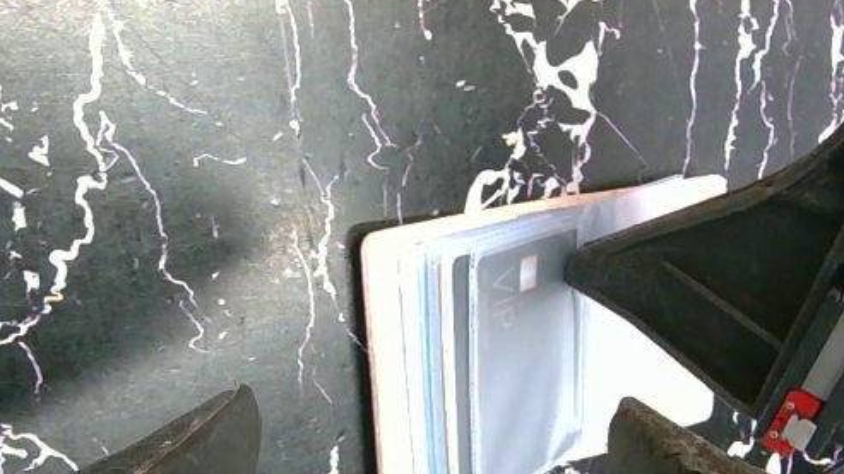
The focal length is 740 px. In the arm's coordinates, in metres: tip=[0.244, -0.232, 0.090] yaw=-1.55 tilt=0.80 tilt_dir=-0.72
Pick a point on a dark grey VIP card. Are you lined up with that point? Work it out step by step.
Dark grey VIP card: pixel (524, 344)
Going straight down, the gripper lands at: (276, 313)
Offset right in the image ≈ 0.084 m
Offset up in the image ≈ -0.024 m
Image right, in the arm's axes = (cos(yaw), sin(yaw)) = (cos(-1.55), sin(-1.55)) = (0.021, -1.000)
Image up, in the arm's axes = (-sin(yaw), cos(yaw)) = (1.000, 0.021)
Move = offset right * image right + offset up * image up = 0.084 * (0.021, -1.000) + (-0.024) * (1.000, 0.021) = (-0.022, -0.085) m
Target = tip + move = (0.244, -0.232) + (-0.022, -0.085) = (0.222, -0.317) m
Length of the move = sqrt((-0.022)^2 + (-0.085)^2) = 0.088 m
Lined up (within 0.02 m)? 0.088 >= 0.02, so no
